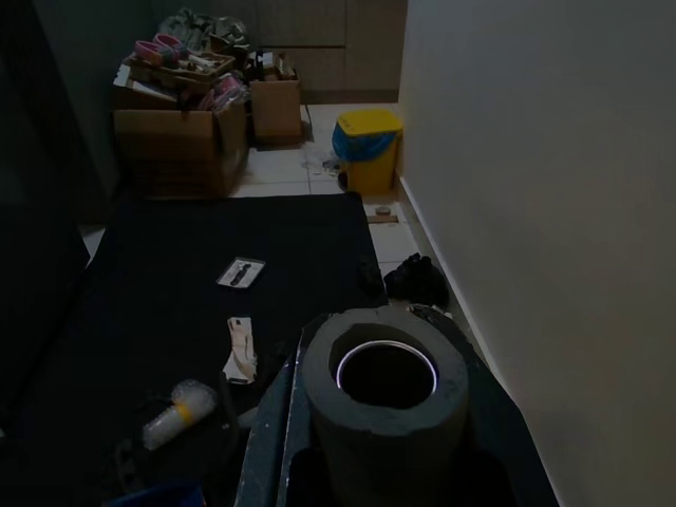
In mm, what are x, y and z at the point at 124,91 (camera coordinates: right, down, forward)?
(-773, -584, 1563)

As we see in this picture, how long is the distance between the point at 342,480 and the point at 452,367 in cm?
2.5

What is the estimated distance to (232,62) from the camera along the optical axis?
5.947ft

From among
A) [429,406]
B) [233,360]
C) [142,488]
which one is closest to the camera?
[429,406]

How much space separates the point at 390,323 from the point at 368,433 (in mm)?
21

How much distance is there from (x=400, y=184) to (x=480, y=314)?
76.4 cm

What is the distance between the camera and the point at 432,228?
4.559 feet

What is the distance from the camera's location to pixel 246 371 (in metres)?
1.054

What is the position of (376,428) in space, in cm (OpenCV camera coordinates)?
(0.6, 2.5, 6.1)

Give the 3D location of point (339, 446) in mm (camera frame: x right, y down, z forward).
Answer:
(0, 29, 65)

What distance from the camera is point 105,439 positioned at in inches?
37.33

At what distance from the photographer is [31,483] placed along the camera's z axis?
34.72 inches

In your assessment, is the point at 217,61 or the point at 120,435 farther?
the point at 217,61

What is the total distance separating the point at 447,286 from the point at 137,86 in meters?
1.317

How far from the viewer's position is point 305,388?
2.68 inches

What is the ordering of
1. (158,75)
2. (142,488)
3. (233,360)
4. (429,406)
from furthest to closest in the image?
1. (158,75)
2. (233,360)
3. (142,488)
4. (429,406)

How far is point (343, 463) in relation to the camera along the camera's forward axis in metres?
0.066

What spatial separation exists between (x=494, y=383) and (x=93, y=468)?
107.7 centimetres

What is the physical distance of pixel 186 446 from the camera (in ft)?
3.053

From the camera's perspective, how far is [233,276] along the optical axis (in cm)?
135.4

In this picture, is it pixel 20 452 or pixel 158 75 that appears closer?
pixel 20 452

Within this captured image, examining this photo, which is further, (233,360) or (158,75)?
(158,75)
